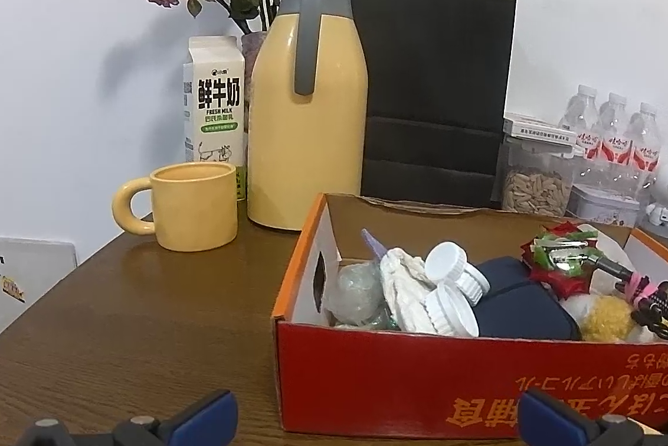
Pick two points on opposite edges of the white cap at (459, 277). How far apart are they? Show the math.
Real size ≈ 4.7 cm
Edge pixels: (431, 249), (480, 298)
Size in pixels = √((480 - 431)² + (298 - 249)²) = 69 px
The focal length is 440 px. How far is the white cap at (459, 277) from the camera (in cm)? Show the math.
Depth = focal length × real size / size in pixels = 440 × 4.7 / 69 = 30.0 cm
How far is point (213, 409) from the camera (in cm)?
11.9
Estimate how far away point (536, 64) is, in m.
0.641
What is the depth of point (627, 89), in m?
0.645
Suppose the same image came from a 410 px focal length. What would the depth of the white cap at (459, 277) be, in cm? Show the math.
Depth = focal length × real size / size in pixels = 410 × 4.7 / 69 = 27.9 cm
